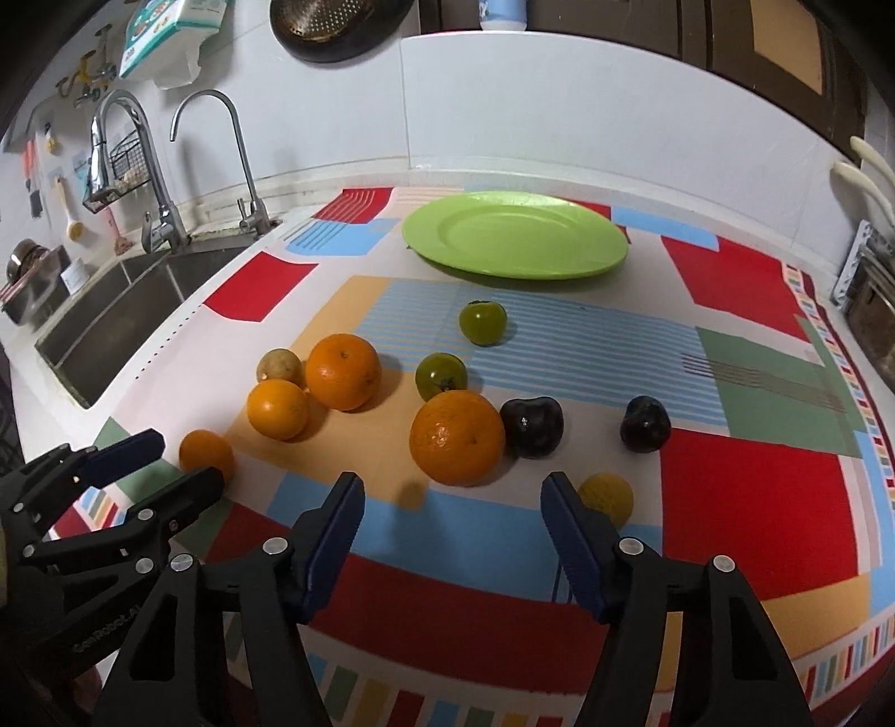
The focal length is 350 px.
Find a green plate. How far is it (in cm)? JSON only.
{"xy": [523, 236], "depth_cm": 31.7}
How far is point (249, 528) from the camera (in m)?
0.136
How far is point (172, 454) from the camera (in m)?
0.162
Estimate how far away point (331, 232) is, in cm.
36.2
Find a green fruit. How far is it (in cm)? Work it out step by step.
Position in the image: (483, 319)
Edges: (458, 323), (507, 323)
Apparent span = 507 - 458 = 49 px
True span: about 2.9 cm
Distance = focal length * true span / apparent span = 350 * 2.9 / 49 = 20.7 cm
